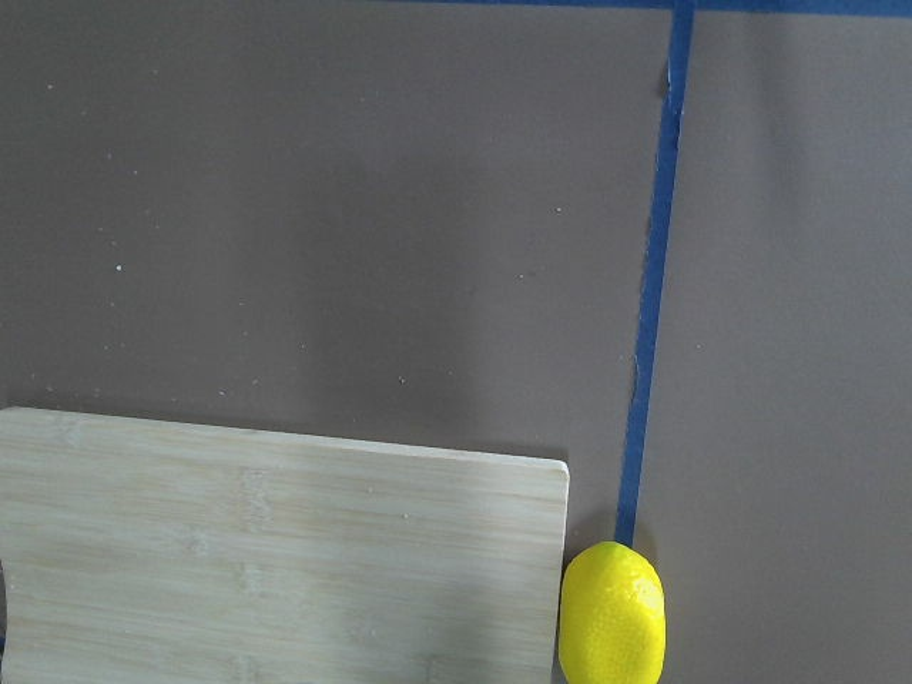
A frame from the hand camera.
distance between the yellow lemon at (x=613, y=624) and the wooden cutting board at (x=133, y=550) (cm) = 27
